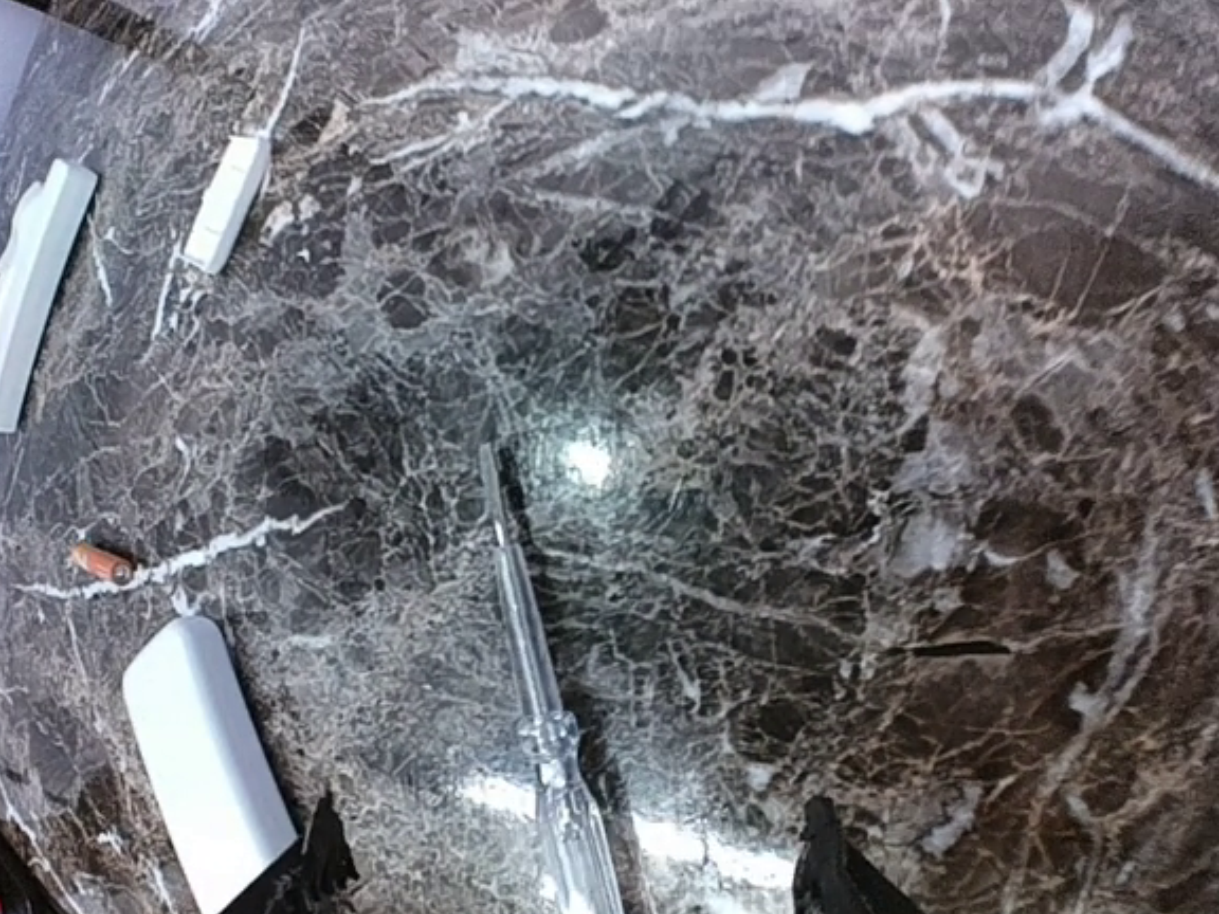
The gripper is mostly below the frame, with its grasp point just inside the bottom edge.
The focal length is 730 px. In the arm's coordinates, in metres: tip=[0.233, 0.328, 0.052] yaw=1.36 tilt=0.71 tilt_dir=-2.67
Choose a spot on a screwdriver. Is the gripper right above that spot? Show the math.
Screwdriver: pixel (578, 866)
Spot straight below the gripper: (677, 785)
Error right in the image ≈ -0.022 m
Error up in the image ≈ -0.022 m
Image right, in the arm's axes = (cos(yaw), sin(yaw)) = (cos(1.36), sin(1.36)) = (0.209, 0.978)
Image up, in the arm's axes = (-sin(yaw), cos(yaw)) = (-0.978, 0.209)
Move = error right × image right + error up × image up = -0.022 × (0.209, 0.978) + (-0.022) × (-0.978, 0.209) = (0.017, -0.026) m
Target = tip + move = (0.233, 0.328) + (0.017, -0.026) = (0.250, 0.302) m
Length of the move = √(0.017² + (-0.026)²) = 0.031 m
Lined up (within 0.02 m)? 0.031 ≥ 0.02, so no
